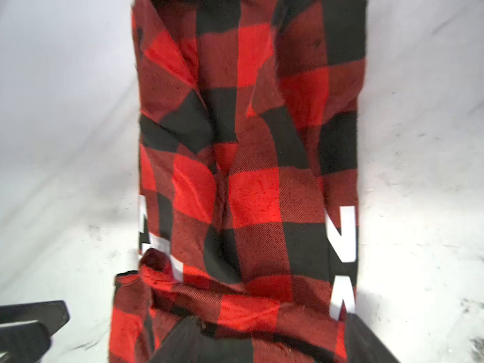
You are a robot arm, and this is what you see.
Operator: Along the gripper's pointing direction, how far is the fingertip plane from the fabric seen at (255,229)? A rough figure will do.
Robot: 8 centimeters.
